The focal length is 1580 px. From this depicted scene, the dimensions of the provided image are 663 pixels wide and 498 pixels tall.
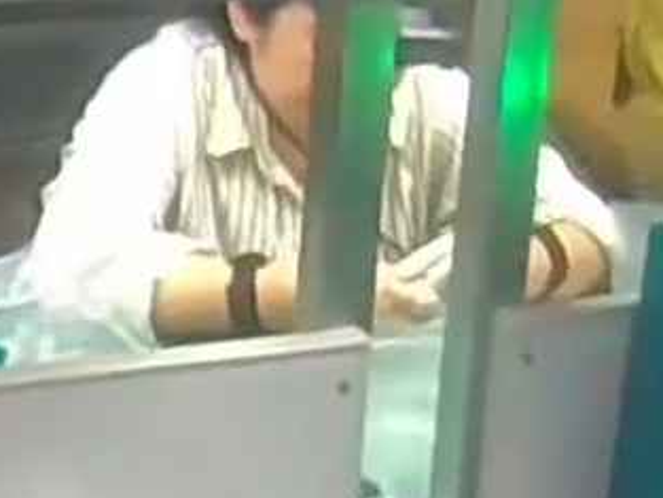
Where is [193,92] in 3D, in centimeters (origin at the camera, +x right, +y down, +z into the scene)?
(-13.0, -14.8, 149.8)

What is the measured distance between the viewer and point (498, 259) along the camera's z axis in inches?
31.29

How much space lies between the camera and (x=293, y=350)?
0.755m

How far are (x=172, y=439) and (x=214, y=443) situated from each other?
0.067 feet

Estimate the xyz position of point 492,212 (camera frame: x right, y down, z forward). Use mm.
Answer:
(81, -18, 789)

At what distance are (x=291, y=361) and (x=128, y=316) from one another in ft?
1.747

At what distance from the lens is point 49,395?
77.3 cm

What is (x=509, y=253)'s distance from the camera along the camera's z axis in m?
0.792

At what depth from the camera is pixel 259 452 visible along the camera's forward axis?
2.501 feet

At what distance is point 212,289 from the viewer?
4.292 ft

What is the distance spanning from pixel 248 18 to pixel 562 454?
732mm

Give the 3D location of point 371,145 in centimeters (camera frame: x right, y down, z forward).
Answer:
(2.0, -5.1, 76.8)

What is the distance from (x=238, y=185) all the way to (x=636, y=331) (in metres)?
0.741

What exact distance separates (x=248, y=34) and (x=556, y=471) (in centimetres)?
73.5

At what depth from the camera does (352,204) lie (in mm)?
768

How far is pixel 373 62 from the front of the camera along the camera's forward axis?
2.481 ft

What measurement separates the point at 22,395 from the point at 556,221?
2.512ft

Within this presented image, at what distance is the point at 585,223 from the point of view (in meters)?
1.468
